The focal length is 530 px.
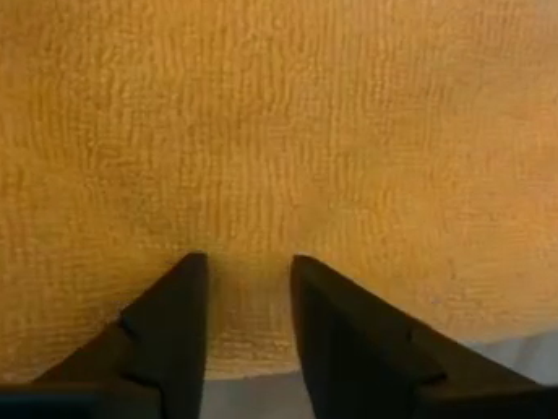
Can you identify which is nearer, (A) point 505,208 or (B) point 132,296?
(B) point 132,296

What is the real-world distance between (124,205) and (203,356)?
0.099 feet

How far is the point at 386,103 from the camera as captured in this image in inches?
4.51

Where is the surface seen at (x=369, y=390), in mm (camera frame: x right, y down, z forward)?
(11, 23, 72)

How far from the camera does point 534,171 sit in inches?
5.20

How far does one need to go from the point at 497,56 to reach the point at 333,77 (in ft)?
0.137

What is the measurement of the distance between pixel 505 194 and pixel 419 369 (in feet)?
0.252

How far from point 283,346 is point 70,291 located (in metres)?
0.045

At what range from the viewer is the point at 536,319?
13.3 centimetres

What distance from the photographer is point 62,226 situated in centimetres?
8.7

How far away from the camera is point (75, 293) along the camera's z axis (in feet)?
0.291

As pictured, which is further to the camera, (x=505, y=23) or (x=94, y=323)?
(x=505, y=23)

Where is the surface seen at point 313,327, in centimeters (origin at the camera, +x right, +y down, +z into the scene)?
(0.5, 2.0, 9.1)

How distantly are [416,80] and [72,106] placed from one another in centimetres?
7.2

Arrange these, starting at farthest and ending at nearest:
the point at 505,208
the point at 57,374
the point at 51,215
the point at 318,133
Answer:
the point at 505,208
the point at 318,133
the point at 51,215
the point at 57,374

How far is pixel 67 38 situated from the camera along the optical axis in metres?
0.087

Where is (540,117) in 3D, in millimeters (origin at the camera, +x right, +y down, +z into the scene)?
(61, -22, 133)

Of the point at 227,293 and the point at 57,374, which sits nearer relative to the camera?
the point at 57,374

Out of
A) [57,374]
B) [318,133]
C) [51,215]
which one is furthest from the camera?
[318,133]

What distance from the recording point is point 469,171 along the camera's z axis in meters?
0.126

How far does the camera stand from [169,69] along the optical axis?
0.311 feet

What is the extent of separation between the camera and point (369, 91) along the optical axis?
4.43 inches
